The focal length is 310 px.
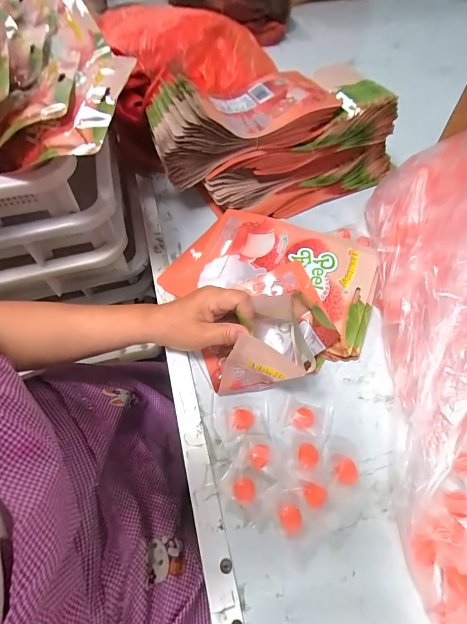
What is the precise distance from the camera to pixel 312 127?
444 mm

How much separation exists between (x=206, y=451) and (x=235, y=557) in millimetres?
89

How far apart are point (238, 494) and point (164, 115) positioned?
478mm

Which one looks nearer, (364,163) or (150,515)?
(150,515)

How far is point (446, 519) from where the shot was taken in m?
0.252

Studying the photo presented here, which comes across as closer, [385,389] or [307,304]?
[307,304]

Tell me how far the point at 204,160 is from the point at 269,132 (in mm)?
103

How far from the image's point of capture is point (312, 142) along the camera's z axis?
1.514 feet

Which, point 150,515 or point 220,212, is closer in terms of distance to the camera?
point 150,515

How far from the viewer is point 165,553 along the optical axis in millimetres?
330

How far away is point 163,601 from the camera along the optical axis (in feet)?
0.996

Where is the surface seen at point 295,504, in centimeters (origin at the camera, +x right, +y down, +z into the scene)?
(5.7, 17.5, 28.6)

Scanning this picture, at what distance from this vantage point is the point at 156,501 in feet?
1.206

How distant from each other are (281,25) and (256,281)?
70.8 cm

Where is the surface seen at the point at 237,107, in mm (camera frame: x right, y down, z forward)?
(6, -315, 484)

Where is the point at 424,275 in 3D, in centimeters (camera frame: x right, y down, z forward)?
(18.5, -3.5, 30.4)

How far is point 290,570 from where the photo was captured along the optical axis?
266 millimetres

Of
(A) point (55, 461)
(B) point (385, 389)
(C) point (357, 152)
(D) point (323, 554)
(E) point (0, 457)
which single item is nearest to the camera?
(E) point (0, 457)

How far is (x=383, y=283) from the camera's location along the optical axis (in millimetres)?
382

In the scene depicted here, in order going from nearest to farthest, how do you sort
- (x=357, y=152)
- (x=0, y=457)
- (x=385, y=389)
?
(x=0, y=457) → (x=385, y=389) → (x=357, y=152)

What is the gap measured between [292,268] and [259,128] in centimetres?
22.1

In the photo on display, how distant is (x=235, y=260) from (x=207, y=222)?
11.0 cm

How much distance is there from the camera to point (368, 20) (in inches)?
25.27
